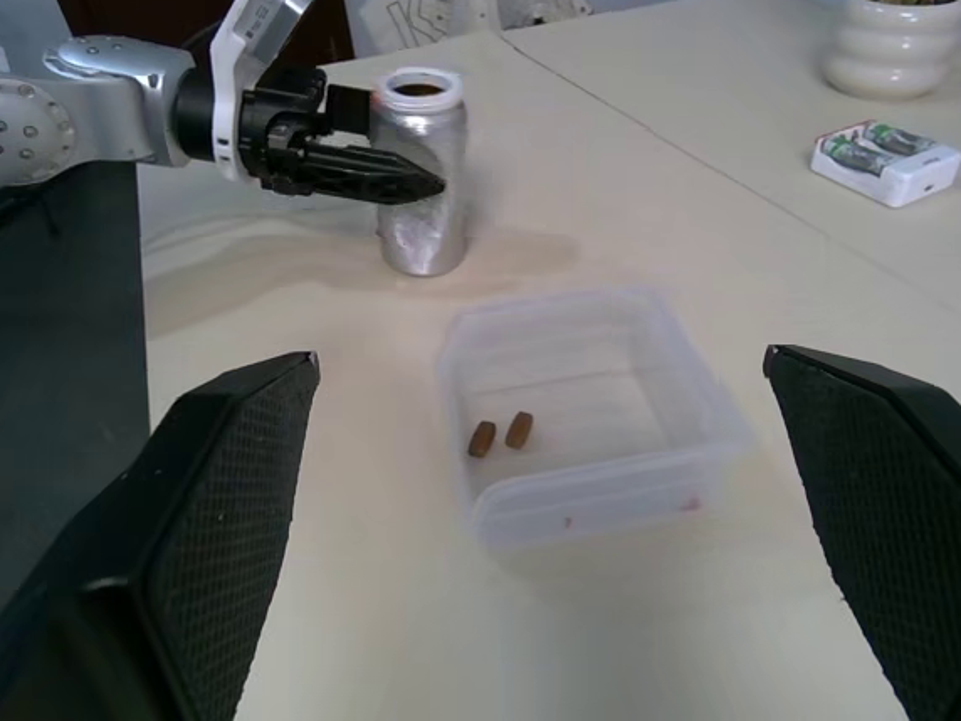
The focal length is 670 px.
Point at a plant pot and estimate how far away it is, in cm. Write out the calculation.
Location: (891, 52)
Opposite edges: (842, 25), (948, 58)
Span in the image = √((948 - 842)² + (58 - 25)²) = 111 px
Real span ≈ 9.5 cm
Depth = focal length · real span / span in the image = 670 · 9.5 / 111 = 57.3 cm
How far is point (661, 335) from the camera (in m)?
0.359
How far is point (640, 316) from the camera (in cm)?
37.2
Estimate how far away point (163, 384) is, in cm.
35.7
